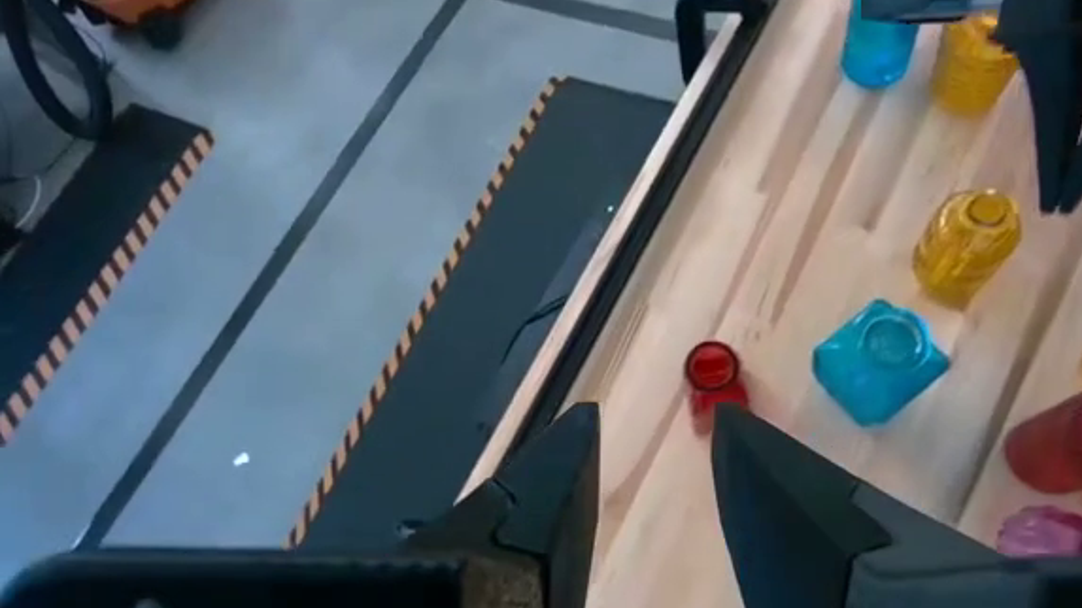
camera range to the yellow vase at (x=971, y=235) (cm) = 43.3
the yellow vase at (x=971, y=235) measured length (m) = 0.099
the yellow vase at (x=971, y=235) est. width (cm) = 6.0
